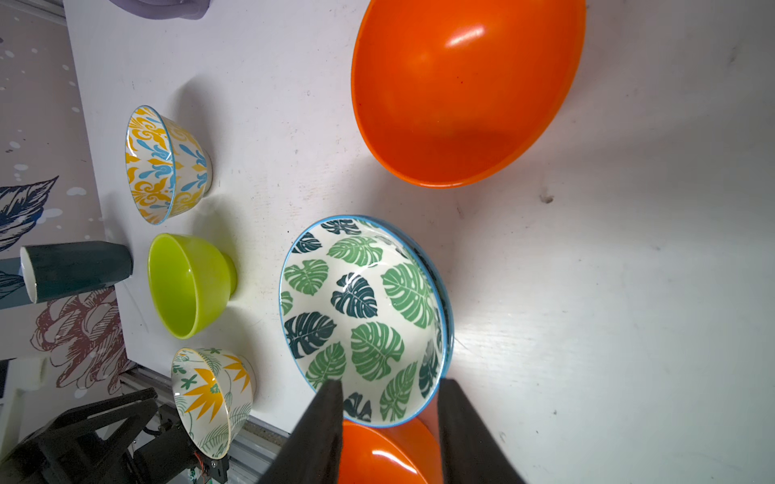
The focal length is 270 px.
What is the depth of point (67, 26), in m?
0.541
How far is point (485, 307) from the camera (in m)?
0.190
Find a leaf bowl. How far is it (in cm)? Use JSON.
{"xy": [216, 420], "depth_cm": 33.2}
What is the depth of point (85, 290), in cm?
45.1
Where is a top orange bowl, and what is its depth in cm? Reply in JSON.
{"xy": [464, 69], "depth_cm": 17.1}
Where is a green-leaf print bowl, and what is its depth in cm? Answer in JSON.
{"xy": [364, 311], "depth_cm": 20.7}
